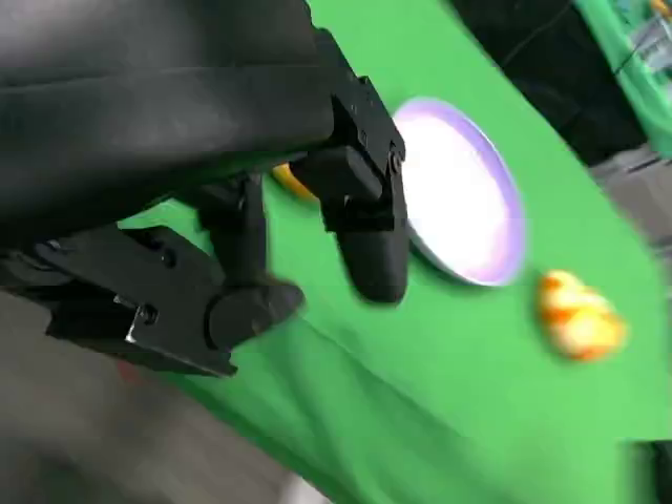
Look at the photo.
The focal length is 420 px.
Of point (547, 207) and point (452, 394), the camera is closer to point (452, 394).
Checking point (243, 423) against point (494, 226), the farther from the camera turns out to be point (494, 226).
Point (413, 486) is at a depth of 29 centimeters.
Measured from the camera, the farther of point (468, 377) and point (356, 327) is point (468, 377).
